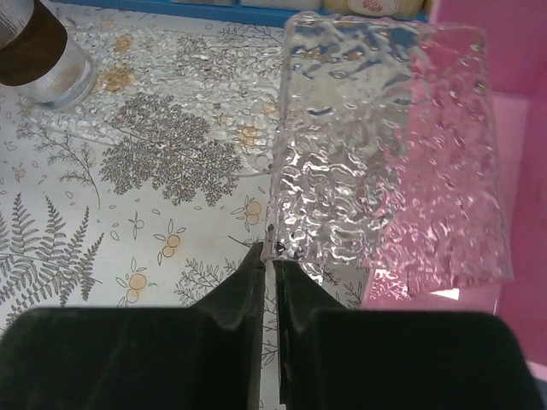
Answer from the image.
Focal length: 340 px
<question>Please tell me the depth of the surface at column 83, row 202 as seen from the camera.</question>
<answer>Roughly 26.0 centimetres from the viewpoint.</answer>
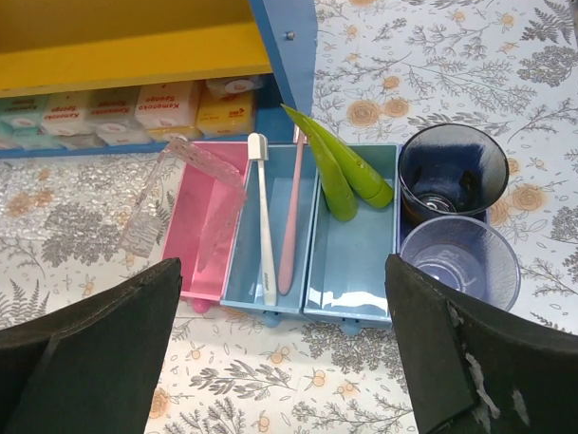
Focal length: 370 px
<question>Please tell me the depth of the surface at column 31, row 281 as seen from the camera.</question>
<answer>Roughly 47.6 centimetres from the viewpoint.</answer>
